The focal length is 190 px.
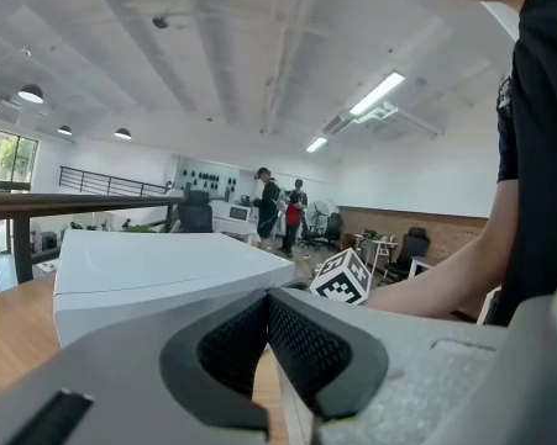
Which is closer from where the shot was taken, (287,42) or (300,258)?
(287,42)

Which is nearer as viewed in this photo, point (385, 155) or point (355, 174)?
point (385, 155)

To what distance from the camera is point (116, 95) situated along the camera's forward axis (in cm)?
365.9

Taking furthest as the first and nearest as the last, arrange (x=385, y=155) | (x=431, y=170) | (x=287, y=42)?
(x=385, y=155) > (x=431, y=170) > (x=287, y=42)

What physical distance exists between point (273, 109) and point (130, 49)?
3456 mm

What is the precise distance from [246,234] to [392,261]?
115.49 inches

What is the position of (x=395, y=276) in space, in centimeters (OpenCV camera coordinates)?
(221.0, 107.7, 326.1)

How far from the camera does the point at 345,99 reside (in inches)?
125.71

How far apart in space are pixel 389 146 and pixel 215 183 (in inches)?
187.52

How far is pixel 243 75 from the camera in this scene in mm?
3049

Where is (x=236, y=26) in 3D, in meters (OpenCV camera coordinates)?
(-0.584, -2.819, 1.791)

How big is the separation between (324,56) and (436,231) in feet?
11.273

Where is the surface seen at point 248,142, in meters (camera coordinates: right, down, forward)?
(-0.883, -2.394, 5.207)

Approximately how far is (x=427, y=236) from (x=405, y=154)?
1.744 meters

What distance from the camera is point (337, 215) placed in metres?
5.505

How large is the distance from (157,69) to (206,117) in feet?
7.110

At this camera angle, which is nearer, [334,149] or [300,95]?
[300,95]

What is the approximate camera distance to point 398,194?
11.806 ft

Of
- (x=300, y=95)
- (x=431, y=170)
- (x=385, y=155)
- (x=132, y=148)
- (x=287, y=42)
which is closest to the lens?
(x=287, y=42)

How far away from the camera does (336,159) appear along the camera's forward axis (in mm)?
5623

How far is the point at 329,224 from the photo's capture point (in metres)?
5.468

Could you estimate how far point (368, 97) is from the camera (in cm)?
220.5

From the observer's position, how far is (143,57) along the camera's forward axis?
2406mm
